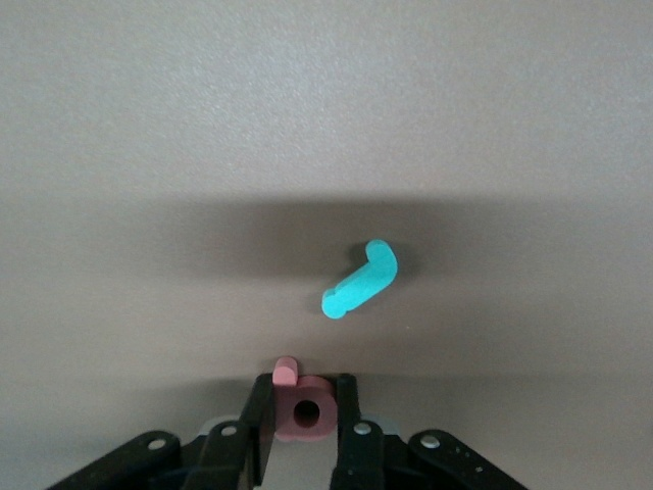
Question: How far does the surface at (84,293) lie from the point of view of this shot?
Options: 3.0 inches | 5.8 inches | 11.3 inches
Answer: 5.8 inches

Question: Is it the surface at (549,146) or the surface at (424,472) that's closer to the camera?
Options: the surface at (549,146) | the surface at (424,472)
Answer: the surface at (424,472)

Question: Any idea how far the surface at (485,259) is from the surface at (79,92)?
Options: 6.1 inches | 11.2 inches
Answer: 6.1 inches

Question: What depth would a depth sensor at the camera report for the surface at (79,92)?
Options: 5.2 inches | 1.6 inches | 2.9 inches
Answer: 5.2 inches

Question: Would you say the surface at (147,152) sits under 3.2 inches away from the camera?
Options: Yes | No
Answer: No

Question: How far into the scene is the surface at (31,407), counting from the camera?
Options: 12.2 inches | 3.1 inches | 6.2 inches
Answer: 6.2 inches

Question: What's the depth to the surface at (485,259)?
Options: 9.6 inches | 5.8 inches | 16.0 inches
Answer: 5.8 inches

